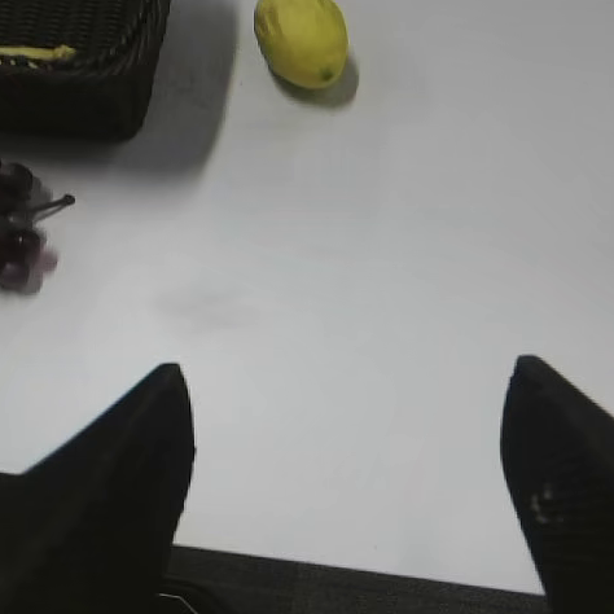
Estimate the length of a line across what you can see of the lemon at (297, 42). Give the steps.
True size ≈ 6.2 cm
Opposite edges: (258, 42), (349, 42)
Size in the image = 349 - 258 = 91 px
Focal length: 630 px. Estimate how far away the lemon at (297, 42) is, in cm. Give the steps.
Depth = focal length · true size / size in the image = 630 · 6.2 / 91 = 42.9 cm
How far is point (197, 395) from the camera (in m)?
0.366
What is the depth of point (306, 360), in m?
0.379
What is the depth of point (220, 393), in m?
0.368
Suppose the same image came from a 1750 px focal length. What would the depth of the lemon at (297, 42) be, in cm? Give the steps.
Depth = focal length · true size / size in the image = 1750 · 6.2 / 91 = 119.2 cm
